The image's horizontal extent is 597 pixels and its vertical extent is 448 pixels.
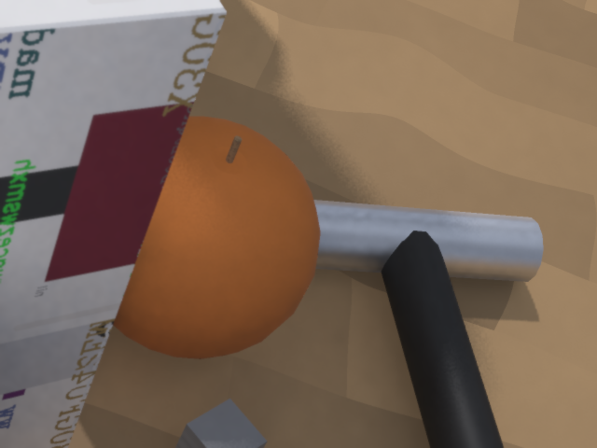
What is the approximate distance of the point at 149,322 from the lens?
0.427 meters

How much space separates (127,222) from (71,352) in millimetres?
57

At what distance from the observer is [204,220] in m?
0.415

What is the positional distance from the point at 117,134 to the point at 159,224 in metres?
0.106

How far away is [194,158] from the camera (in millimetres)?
425

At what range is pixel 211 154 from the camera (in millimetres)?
427

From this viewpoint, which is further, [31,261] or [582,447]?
[582,447]

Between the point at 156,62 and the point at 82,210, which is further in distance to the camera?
the point at 82,210

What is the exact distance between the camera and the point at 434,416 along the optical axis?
1.524ft

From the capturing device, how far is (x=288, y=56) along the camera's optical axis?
1.961 ft

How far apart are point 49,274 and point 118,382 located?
0.383ft

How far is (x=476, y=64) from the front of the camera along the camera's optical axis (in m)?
0.639

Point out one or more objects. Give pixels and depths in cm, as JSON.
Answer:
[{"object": "hammer", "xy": [428, 297], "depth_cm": 49.1}]

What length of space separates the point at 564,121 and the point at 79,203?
0.359 meters

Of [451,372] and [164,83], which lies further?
[451,372]

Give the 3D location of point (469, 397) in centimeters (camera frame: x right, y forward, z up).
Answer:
(6.0, 46.4, -6.1)

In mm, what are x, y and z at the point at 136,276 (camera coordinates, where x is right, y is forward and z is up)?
(-51, 419, -17)

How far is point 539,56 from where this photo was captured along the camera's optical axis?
66.1 centimetres
